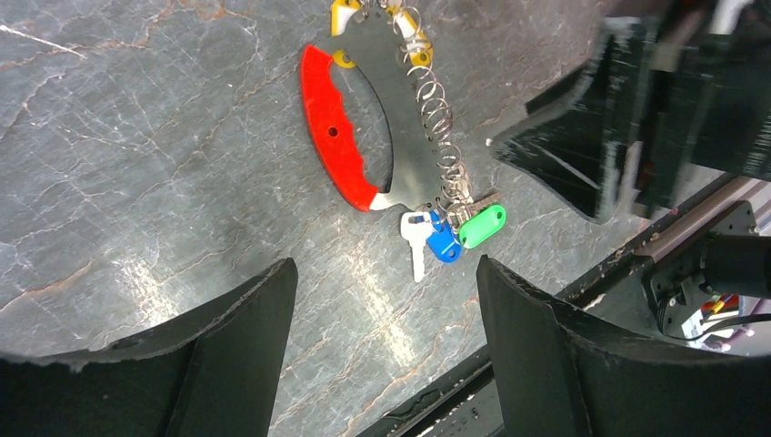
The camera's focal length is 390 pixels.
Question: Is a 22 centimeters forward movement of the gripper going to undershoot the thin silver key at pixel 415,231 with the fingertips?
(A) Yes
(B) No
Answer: B

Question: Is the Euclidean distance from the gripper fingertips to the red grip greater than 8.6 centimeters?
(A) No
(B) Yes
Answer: B

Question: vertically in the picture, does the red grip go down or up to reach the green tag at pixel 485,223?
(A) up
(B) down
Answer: B

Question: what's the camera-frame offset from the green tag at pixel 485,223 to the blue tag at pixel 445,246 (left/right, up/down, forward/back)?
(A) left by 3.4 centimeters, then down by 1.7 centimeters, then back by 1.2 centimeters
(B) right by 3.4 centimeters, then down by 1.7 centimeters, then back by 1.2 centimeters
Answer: A

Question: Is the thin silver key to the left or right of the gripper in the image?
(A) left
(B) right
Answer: B

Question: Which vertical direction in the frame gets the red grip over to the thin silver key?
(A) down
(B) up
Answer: A

